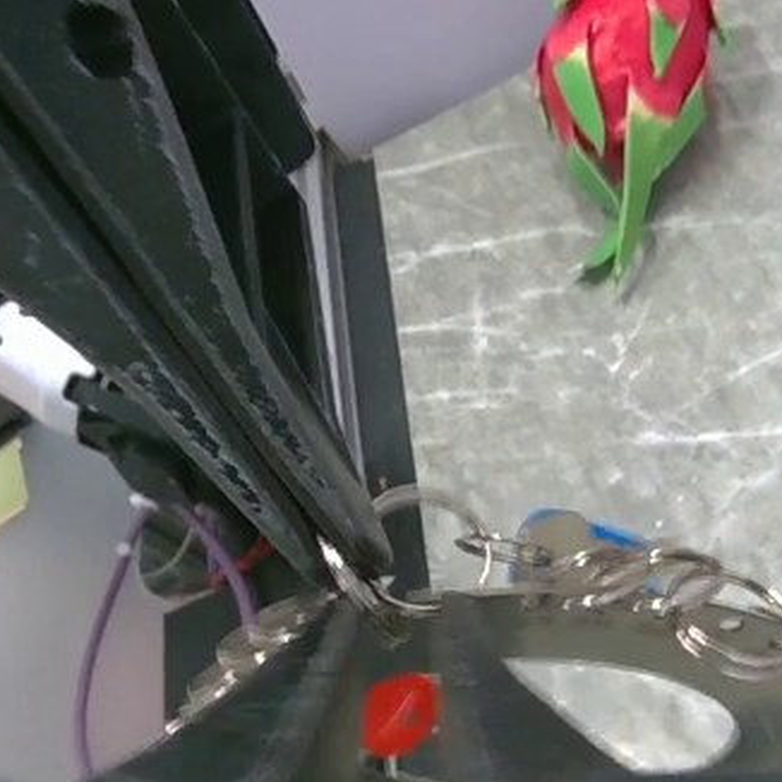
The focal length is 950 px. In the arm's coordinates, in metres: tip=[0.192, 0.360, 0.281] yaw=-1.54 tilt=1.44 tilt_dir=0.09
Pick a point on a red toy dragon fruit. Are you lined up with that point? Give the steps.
Red toy dragon fruit: at (622, 61)
Spot straight below the gripper: (396, 611)
Gap right in the picture: about 0.022 m
Gap up in the picture: about 0.368 m
Picture right, in the arm's axes = (cos(yaw), sin(yaw)) = (cos(-1.54), sin(-1.54)) = (0.031, -1.000)
Picture up, in the arm's axes = (-sin(yaw), cos(yaw)) = (1.000, 0.031)
Move = gap right * picture right + gap up * picture up = 0.022 * (0.031, -1.000) + 0.368 * (1.000, 0.031) = (0.369, -0.011) m
Goal = tip + move = (0.192, 0.360) + (0.369, -0.011) = (0.561, 0.349) m
Distance to move = sqrt(0.369^2 + (-0.011)^2) = 0.369 m
Lined up (within 0.02 m)? 0.369 >= 0.02, so no
